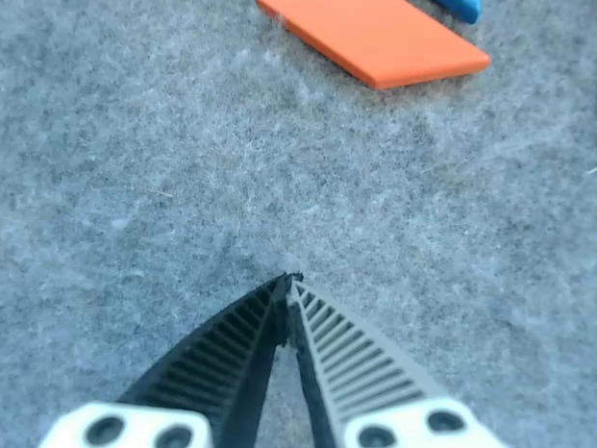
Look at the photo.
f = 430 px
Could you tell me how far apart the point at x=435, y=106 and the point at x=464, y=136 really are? 1.4 cm
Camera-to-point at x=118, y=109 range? 14.9 cm
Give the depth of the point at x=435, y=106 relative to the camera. 13.8 cm
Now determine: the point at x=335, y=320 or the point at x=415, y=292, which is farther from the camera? the point at x=415, y=292
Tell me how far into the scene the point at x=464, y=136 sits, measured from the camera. 13.6 cm
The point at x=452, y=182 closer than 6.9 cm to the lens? no
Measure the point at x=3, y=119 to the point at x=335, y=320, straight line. 13.6 cm
